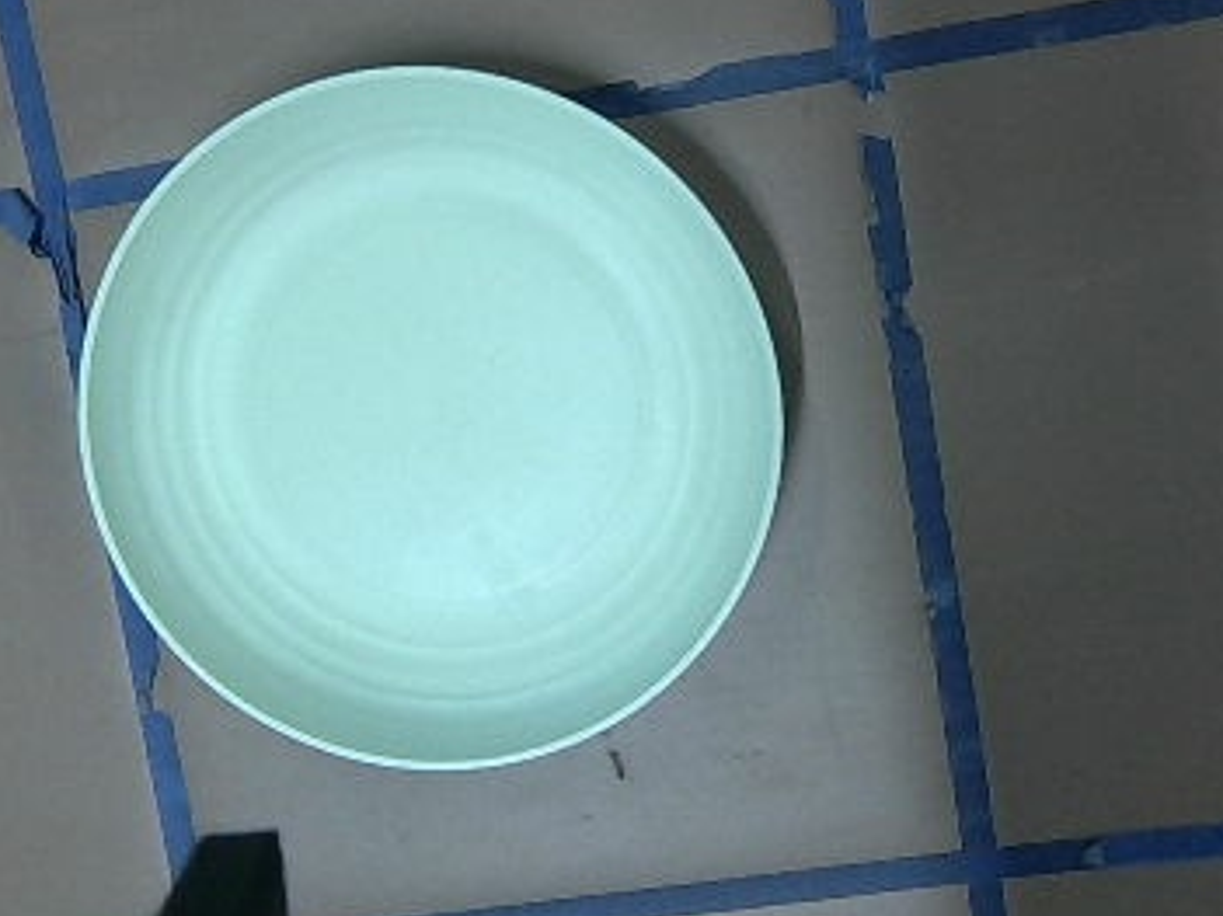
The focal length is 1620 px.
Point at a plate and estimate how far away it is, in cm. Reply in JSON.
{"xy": [430, 398], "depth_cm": 47.4}
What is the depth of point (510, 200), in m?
0.463
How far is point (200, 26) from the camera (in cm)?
47.2
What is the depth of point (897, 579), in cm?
47.1
